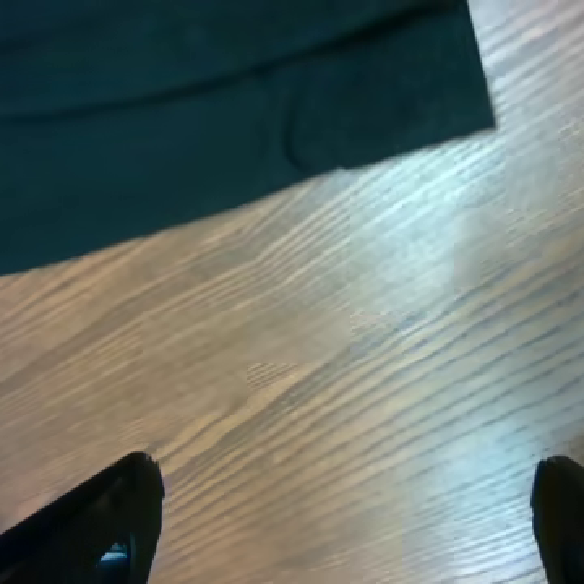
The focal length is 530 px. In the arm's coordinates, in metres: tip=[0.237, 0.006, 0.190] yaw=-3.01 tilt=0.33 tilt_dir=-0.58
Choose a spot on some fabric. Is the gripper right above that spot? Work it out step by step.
Fabric: pixel (52, 127)
Where the gripper would land: (442, 279)
Error right in the picture ≈ -0.249 m
Error up in the picture ≈ 0.084 m
Picture right, in the arm's axes = (cos(yaw), sin(yaw)) = (cos(-3.01), sin(-3.01)) = (-0.991, -0.131)
Picture up, in the arm's axes = (-sin(yaw), cos(yaw)) = (0.131, -0.991)
Move = error right × picture right + error up × picture up = -0.249 × (-0.991, -0.131) + 0.084 × (0.131, -0.991) = (0.258, -0.051) m
Target = tip + move = (0.237, 0.006) + (0.258, -0.051) = (0.495, -0.045) m
Length of the move = √(0.258² + (-0.051)²) = 0.263 m
Lined up (within 0.02 m)? 0.263 ≥ 0.02, so no
